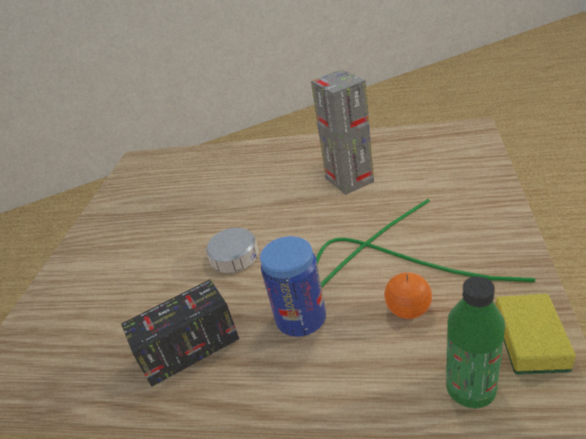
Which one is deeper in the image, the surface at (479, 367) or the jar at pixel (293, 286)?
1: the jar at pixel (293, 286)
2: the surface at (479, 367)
1: the jar at pixel (293, 286)
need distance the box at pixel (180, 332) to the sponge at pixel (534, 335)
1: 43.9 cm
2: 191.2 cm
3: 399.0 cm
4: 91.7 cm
1: 43.9 cm
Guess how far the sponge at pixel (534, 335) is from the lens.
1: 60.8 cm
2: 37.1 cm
1: 60.8 cm
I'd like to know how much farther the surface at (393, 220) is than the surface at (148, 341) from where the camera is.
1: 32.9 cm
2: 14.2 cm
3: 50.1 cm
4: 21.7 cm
4: 21.7 cm
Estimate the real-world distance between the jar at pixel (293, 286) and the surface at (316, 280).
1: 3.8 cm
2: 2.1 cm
1: 3.8 cm
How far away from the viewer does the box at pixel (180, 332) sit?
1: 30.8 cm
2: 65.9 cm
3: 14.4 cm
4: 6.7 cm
2: 65.9 cm
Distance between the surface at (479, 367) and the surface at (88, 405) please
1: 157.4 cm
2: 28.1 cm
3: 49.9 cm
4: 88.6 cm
3: 49.9 cm
